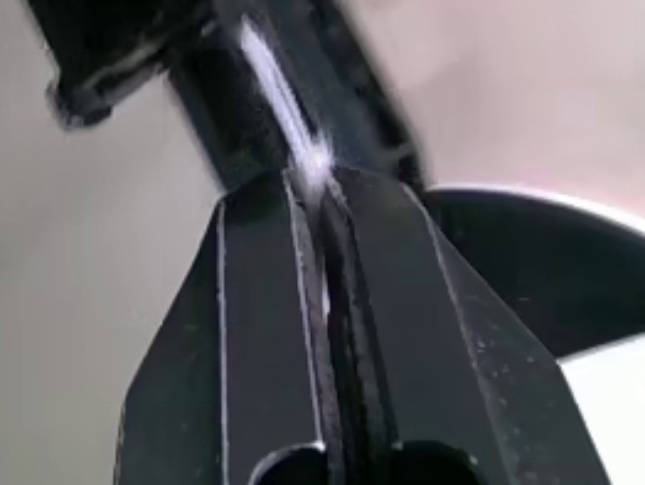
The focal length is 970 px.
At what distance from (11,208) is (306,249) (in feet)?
0.57

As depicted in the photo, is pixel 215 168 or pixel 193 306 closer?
pixel 193 306

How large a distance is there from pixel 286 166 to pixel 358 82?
0.167 ft

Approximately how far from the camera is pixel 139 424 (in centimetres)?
6.8

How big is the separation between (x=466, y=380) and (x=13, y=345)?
0.590 feet

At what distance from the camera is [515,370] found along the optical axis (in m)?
0.07

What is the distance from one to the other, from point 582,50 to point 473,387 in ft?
0.38

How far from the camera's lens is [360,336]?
0.07 meters

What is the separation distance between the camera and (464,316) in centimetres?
7.5

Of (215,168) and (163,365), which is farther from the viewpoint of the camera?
(215,168)

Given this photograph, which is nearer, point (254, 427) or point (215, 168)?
point (254, 427)

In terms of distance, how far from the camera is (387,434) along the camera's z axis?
6.6 cm

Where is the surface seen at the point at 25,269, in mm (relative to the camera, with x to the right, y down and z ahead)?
(-72, 7, 232)

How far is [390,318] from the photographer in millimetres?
73

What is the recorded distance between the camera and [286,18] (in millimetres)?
136

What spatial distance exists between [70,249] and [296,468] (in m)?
0.17

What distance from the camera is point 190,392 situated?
6.9 cm

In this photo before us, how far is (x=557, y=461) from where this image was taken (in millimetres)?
66

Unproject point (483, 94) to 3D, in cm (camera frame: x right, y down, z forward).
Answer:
(3.0, -2.7, 17.9)

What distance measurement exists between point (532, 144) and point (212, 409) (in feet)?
0.38

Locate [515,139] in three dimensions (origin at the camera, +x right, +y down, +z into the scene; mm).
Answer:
(34, -19, 173)
